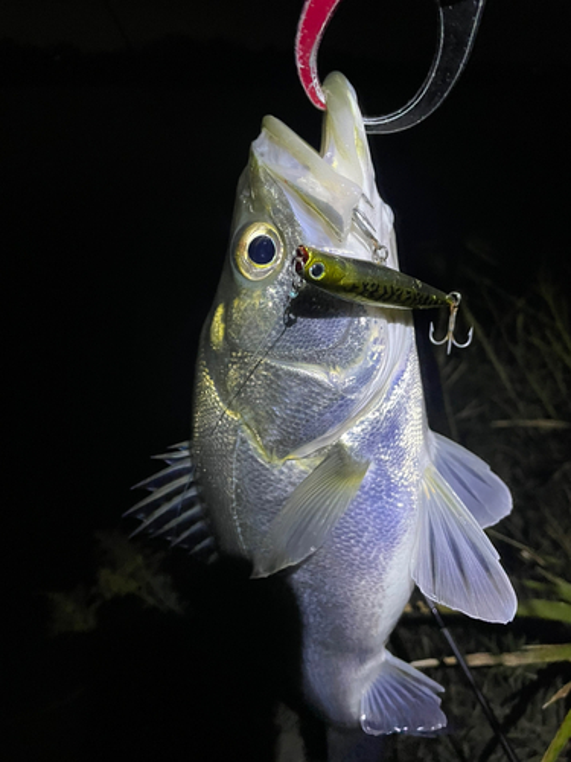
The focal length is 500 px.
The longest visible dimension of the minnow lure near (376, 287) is 3.3 inches.
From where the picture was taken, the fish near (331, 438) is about 11.2 inches away.
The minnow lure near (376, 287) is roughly 0.7 inches across.
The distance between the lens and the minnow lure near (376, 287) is 8.6 inches.
